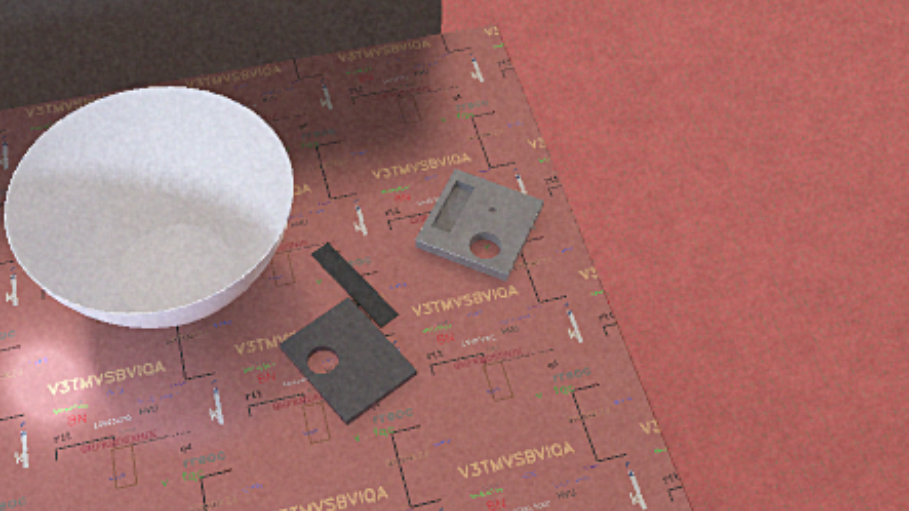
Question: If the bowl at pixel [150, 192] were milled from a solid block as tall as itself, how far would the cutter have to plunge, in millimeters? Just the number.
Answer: 124

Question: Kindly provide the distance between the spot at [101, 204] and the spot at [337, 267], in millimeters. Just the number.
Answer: 232

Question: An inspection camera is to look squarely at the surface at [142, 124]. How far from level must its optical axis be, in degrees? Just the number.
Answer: 23

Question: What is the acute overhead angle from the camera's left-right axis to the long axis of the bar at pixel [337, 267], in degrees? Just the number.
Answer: 49

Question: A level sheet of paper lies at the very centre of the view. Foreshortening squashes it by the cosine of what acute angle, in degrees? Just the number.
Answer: 34

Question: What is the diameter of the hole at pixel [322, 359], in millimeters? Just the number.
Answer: 29

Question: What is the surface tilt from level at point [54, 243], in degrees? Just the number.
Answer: 60

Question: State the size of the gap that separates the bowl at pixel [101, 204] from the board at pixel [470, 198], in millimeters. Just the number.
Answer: 141

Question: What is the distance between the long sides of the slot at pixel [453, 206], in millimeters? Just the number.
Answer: 20

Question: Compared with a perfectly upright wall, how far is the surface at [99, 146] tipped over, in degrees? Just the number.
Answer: 25

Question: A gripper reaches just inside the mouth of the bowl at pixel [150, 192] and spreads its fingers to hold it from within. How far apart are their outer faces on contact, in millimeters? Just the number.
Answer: 244

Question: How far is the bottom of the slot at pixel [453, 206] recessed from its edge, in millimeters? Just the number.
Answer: 11

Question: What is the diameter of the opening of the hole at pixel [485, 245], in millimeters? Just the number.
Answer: 32

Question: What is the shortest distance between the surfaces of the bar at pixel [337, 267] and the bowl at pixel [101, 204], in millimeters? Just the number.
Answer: 59

